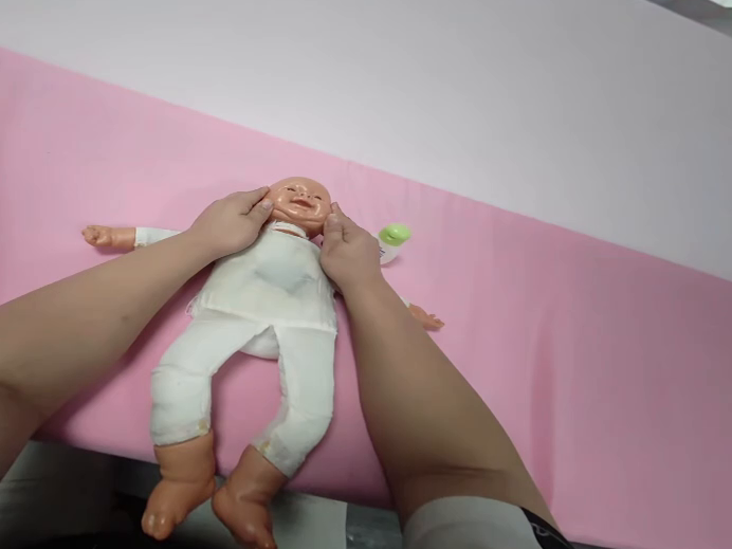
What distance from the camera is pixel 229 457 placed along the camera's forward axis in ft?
0.949

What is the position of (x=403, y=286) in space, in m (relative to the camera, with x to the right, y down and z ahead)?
(0.057, 0.023, 0.610)

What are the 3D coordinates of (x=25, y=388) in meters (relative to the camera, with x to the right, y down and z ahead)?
(-0.224, 0.104, 0.181)

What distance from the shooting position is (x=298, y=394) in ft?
0.993

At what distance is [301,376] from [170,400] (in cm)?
11.3

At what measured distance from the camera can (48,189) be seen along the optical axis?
1.103ft

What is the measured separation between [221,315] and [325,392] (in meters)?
0.134

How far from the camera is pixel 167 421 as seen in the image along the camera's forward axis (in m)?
0.242

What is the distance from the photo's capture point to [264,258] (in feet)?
1.207

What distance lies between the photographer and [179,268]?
0.984ft

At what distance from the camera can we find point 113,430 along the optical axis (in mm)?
257

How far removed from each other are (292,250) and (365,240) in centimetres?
9.0

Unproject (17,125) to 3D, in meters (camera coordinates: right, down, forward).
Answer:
(-0.551, -0.314, 0.370)

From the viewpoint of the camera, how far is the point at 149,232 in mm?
342

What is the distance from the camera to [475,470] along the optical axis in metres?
0.317

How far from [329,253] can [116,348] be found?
0.260m

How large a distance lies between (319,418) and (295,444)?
1.27 inches

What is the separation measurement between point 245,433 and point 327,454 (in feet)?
0.282
